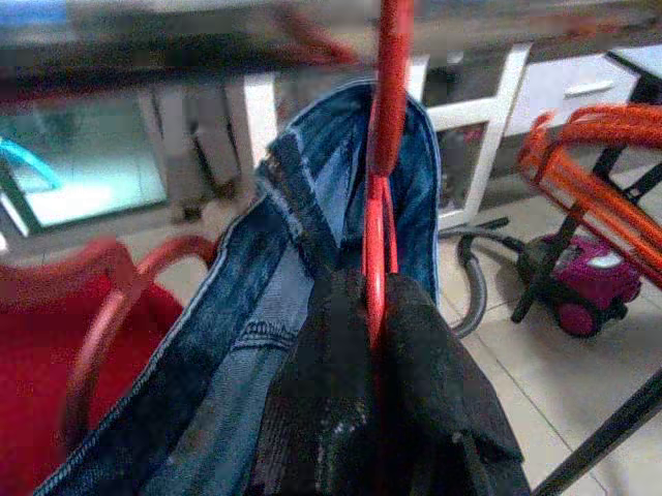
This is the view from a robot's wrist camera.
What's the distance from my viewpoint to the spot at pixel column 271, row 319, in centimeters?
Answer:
17.5 cm
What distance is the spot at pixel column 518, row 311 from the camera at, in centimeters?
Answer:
101.8 cm
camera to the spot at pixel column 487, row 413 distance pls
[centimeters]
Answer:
5.9 cm
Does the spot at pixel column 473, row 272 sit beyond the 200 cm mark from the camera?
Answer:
no
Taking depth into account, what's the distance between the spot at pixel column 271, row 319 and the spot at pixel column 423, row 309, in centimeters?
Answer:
11.1 cm
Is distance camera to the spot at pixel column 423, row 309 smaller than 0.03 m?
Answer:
no
